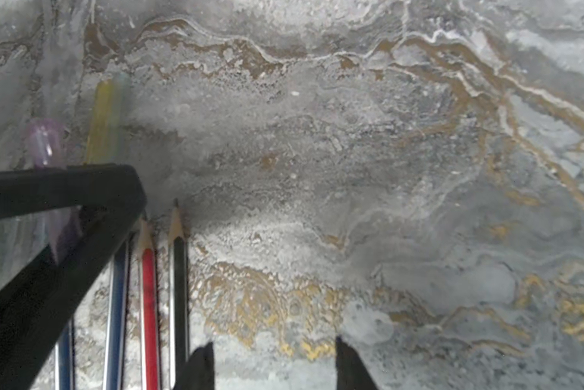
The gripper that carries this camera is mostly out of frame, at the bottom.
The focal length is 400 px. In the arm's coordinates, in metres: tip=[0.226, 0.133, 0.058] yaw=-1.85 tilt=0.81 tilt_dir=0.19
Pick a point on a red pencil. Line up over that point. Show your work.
Red pencil: at (151, 378)
Spot straight below the gripper: (280, 372)
Offset right in the image ≈ -0.082 m
Offset up in the image ≈ -0.022 m
Image right, in the arm's axes = (cos(yaw), sin(yaw)) = (cos(-1.85), sin(-1.85)) = (-0.276, -0.961)
Image up, in the arm's axes = (-sin(yaw), cos(yaw)) = (0.961, -0.276)
Move = offset right × image right + offset up × image up = -0.082 × (-0.276, -0.961) + (-0.022) × (0.961, -0.276) = (0.001, 0.085) m
Goal = tip + move = (0.226, 0.133) + (0.001, 0.085) = (0.227, 0.218) m
Distance to move = √(0.001² + 0.085²) = 0.085 m
Lined up before the move (within 0.02 m)? 0.085 ≥ 0.02, so no
